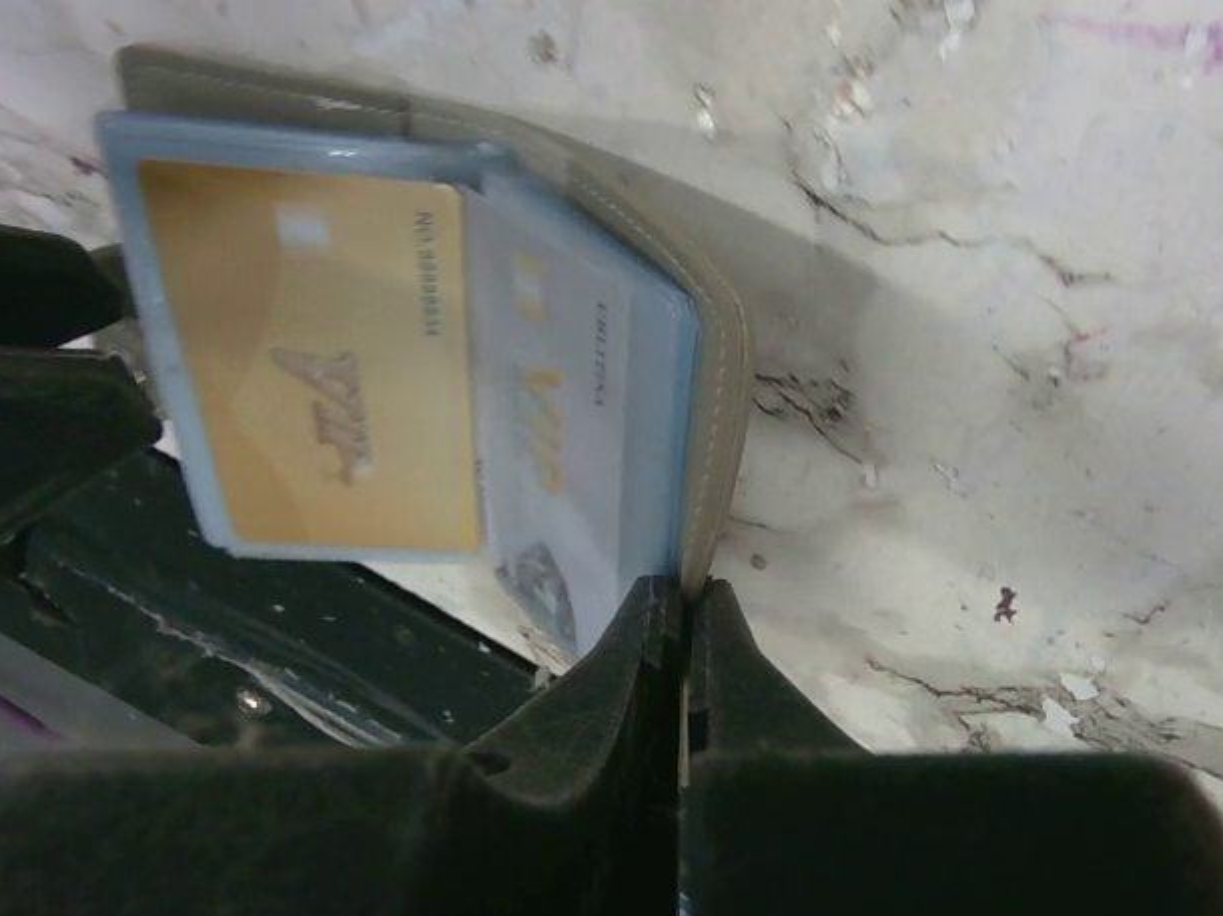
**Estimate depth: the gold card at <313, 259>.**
Approx. 160 mm.

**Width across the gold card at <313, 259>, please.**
Approx. 55 mm.

